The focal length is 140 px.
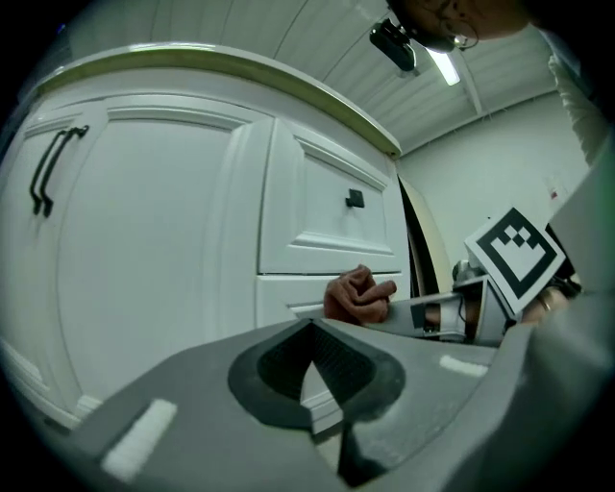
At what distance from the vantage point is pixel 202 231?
121mm

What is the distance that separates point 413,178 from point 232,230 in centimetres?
314.5

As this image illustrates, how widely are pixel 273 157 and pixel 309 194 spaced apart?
69 millimetres

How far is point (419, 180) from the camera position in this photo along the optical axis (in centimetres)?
210.4

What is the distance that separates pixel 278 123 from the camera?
175 mm

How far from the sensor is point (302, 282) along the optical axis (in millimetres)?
158

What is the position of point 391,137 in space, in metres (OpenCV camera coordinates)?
(0.229, -0.299, 0.310)

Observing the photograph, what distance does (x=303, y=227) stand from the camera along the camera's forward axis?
0.178m

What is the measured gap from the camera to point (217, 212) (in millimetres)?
128

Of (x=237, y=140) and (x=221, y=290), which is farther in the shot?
(x=237, y=140)

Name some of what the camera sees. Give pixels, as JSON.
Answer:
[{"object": "cloth", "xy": [357, 296]}]

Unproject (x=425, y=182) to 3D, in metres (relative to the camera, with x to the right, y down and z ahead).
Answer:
(2.065, -1.137, 2.025)

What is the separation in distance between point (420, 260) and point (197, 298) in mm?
1978

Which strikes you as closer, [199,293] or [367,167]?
[199,293]

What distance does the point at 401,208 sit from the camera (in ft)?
1.068

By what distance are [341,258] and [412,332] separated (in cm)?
12.4

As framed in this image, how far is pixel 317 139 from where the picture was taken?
20.8 centimetres

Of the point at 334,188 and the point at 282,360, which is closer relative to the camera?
the point at 282,360
